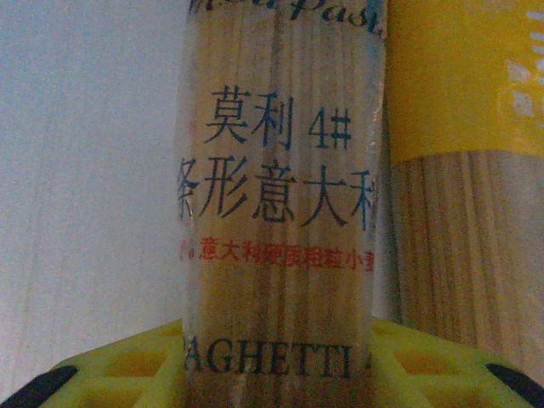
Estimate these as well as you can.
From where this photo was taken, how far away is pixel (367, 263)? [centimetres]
About 7.1 centimeters

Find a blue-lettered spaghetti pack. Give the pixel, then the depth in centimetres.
(276, 212), 7.0 centimeters

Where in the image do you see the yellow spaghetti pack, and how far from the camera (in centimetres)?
(467, 170), 11.1 centimeters

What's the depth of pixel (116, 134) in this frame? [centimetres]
About 11.5 centimeters

